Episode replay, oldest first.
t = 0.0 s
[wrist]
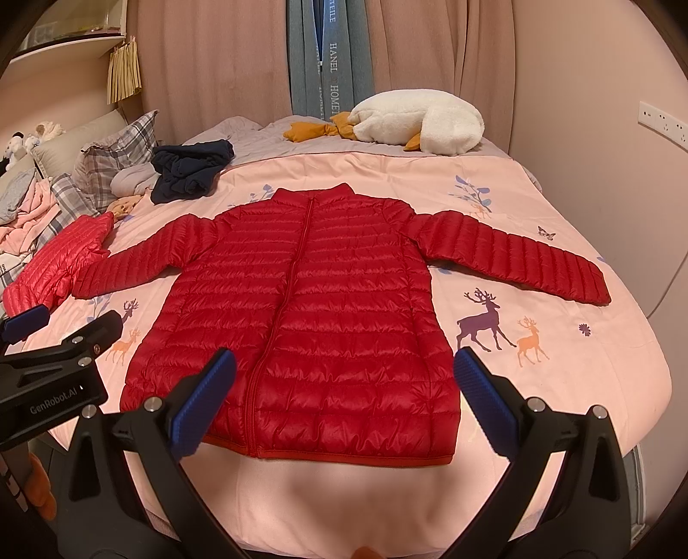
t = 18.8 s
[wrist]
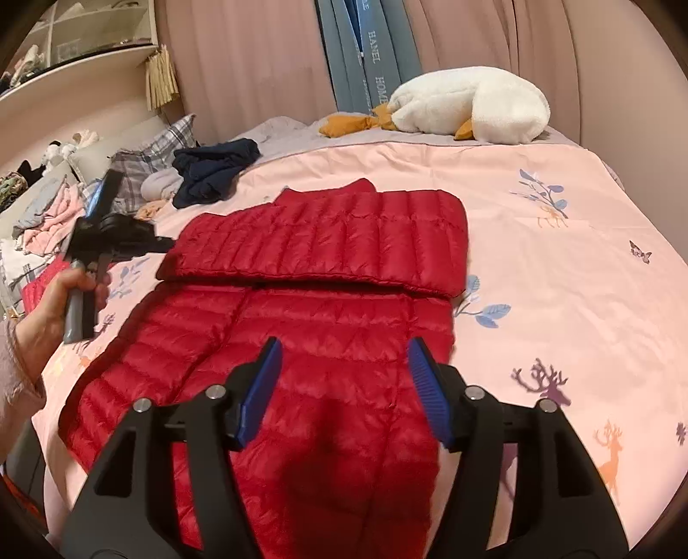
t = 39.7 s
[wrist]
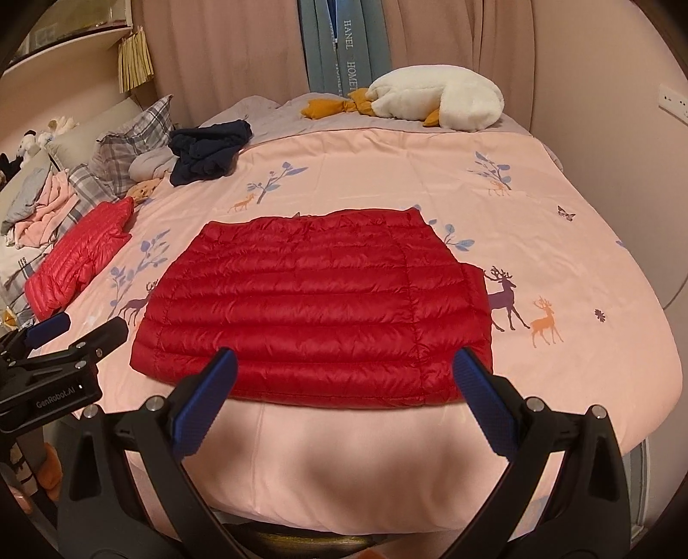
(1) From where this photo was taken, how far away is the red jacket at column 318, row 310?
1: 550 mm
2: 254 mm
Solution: 2
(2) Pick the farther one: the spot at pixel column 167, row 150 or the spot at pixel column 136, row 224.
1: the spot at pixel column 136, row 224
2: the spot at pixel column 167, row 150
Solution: 2
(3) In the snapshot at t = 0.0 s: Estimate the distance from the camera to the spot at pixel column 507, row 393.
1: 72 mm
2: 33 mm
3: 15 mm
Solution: 1
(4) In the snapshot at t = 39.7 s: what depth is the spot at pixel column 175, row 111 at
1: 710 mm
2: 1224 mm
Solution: 2
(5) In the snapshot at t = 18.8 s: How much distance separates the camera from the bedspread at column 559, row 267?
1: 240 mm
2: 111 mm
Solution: 1
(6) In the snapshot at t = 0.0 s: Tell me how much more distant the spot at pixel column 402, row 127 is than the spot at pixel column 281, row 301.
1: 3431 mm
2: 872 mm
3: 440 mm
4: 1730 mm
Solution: 3
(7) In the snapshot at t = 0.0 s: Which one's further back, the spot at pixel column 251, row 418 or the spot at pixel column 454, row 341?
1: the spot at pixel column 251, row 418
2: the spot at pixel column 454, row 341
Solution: 2
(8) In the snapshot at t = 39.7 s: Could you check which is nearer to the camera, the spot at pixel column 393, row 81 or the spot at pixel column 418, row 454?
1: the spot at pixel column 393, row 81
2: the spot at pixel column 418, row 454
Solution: 2
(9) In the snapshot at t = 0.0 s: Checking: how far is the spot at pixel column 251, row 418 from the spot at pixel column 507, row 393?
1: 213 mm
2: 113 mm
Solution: 1
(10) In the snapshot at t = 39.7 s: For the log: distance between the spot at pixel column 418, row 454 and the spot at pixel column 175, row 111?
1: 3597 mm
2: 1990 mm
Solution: 2
